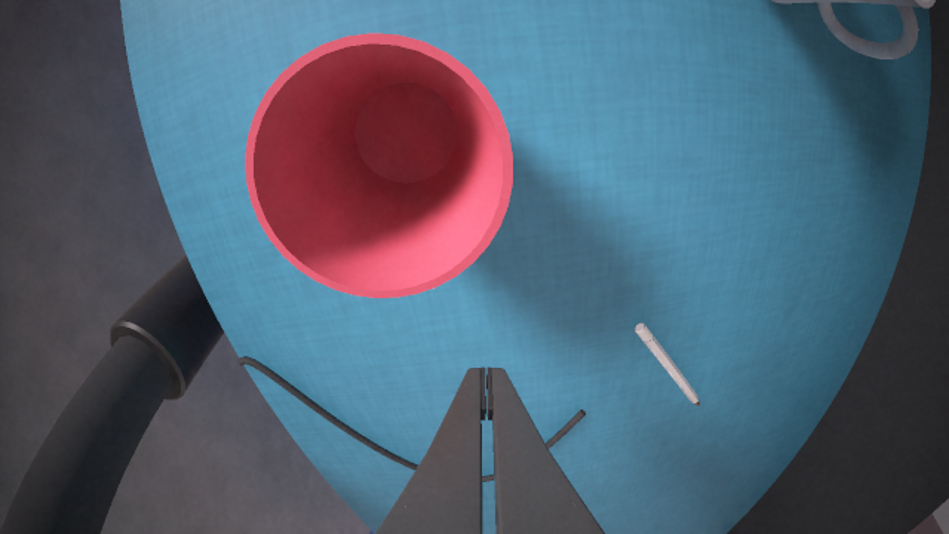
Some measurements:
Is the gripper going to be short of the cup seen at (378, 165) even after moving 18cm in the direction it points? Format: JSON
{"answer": false}
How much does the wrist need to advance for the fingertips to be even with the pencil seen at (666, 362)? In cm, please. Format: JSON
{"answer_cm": 8.6}
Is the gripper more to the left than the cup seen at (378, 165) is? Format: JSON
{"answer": false}
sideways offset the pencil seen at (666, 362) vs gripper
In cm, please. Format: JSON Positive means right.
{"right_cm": 14.6}
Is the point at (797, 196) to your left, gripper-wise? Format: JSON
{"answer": false}
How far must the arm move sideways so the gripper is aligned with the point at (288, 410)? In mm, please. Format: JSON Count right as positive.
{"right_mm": -164}
